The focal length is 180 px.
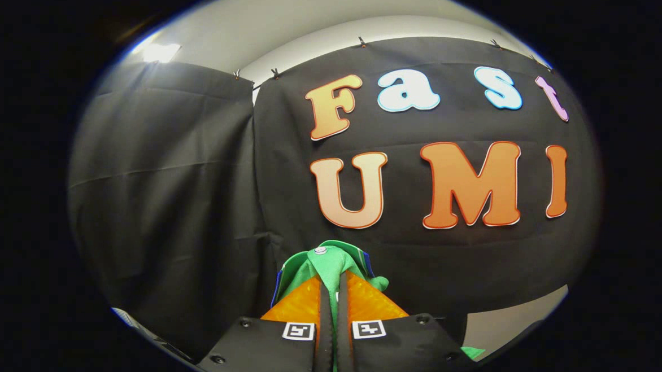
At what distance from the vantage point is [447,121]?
49.0 centimetres

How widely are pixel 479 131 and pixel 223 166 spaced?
1017mm

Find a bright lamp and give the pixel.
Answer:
[160, 53]

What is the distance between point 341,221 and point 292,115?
618mm

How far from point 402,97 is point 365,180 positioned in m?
0.39

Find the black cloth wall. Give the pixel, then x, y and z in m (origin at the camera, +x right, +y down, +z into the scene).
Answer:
(193, 213), at (-0.527, 0.111, 0.539)

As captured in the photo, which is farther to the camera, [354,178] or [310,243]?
[310,243]

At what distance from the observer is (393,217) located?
0.62 m

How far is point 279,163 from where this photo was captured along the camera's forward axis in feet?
2.77

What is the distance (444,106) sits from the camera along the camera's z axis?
486mm

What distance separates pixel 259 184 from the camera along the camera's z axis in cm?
83.3

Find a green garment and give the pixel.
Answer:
(329,265)

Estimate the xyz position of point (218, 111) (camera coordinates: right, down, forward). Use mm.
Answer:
(-543, -422, 685)

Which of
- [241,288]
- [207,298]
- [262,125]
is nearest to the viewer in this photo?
[207,298]

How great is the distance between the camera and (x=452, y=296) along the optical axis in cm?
49.0

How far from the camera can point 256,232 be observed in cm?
77.6

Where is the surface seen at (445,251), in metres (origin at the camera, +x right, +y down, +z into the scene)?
(0.422, 0.271, 0.527)

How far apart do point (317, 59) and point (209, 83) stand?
0.58m

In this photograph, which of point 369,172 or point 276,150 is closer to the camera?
point 369,172

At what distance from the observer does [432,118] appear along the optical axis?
51.6 cm
